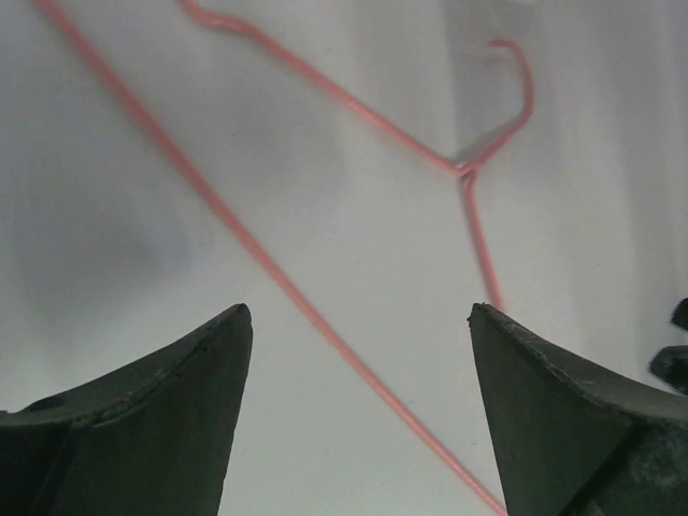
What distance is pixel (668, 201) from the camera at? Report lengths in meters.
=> about 0.399 m
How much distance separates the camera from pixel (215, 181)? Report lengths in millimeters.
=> about 178 mm
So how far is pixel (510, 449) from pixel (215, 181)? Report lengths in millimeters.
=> about 136 mm
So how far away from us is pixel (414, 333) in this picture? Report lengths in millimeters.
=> about 223 mm
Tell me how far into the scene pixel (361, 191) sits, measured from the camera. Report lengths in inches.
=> about 8.5 in
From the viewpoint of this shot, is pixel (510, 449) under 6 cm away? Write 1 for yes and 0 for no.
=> 0
